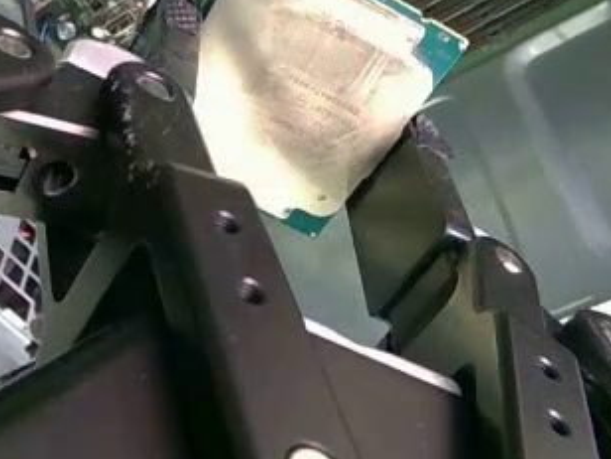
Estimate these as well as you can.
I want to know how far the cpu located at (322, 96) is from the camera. 14.2 cm
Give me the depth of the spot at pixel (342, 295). 29.7 cm
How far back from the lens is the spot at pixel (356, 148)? 14.9 cm
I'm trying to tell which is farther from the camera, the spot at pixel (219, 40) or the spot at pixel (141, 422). the spot at pixel (219, 40)
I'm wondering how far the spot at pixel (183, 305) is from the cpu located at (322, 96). 7.5 cm
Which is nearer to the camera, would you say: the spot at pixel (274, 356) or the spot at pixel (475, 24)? the spot at pixel (274, 356)
